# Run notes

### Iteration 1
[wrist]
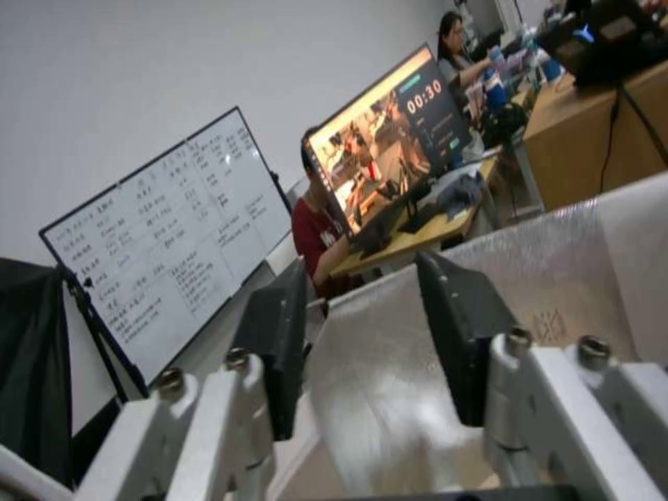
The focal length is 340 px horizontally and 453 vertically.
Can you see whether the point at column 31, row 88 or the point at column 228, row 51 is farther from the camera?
the point at column 228, row 51

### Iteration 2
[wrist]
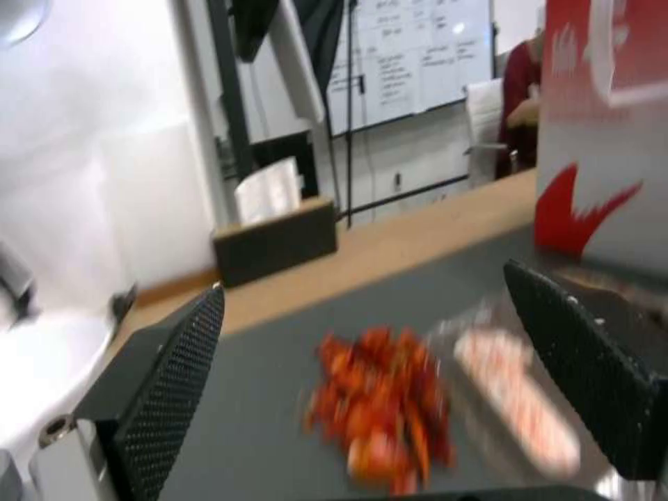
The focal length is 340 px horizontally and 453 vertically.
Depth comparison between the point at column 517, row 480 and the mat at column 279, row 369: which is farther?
the mat at column 279, row 369
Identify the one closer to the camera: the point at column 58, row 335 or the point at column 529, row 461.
the point at column 529, row 461
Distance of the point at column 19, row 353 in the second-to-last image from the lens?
3 ft
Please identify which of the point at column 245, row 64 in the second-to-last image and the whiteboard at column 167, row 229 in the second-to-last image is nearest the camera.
the whiteboard at column 167, row 229 in the second-to-last image
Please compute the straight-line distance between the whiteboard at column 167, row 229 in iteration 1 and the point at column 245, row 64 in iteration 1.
3 ft
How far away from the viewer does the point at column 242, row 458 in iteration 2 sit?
1 ft
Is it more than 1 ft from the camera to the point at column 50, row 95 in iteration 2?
yes
